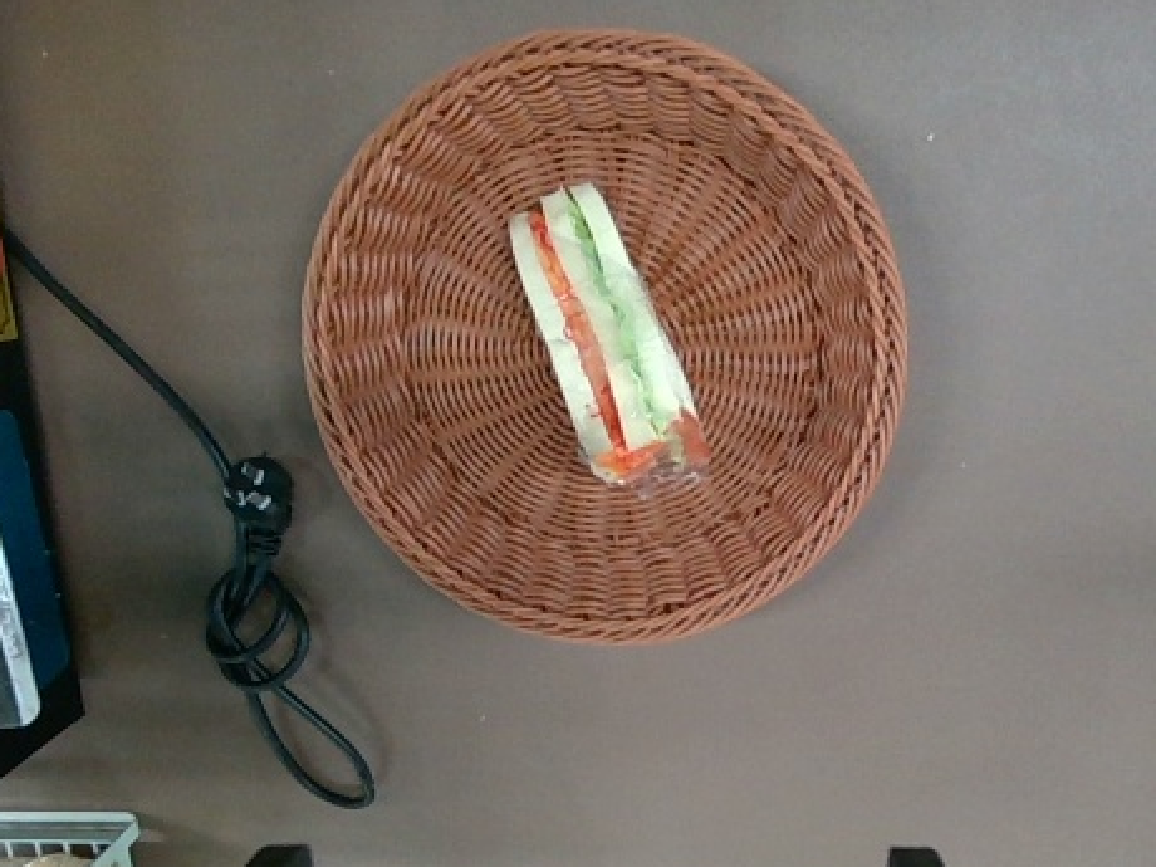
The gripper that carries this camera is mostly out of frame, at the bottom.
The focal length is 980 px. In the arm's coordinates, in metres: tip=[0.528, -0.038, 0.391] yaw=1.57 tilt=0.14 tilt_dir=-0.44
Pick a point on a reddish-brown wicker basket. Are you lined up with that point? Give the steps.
Reddish-brown wicker basket: pixel (742, 209)
Going straight down, the gripper lands at: (689, 472)
Offset right in the image ≈ 0.025 m
Offset up in the image ≈ 0.120 m
Image right, in the arm's axes = (cos(yaw), sin(yaw)) = (cos(1.57), sin(1.57)) = (0.001, 1.000)
Image up, in the arm's axes = (-sin(yaw), cos(yaw)) = (-1.000, 0.001)
Move = offset right × image right + offset up × image up = 0.025 × (0.001, 1.000) + 0.120 × (-1.000, 0.001) = (-0.120, 0.025) m
Target = tip + move = (0.528, -0.038) + (-0.120, 0.025) = (0.408, -0.013) m
Distance to move = √((-0.120)² + 0.025²) = 0.123 m
Lined up (within 0.02 m)? 0.123 ≥ 0.02, so no
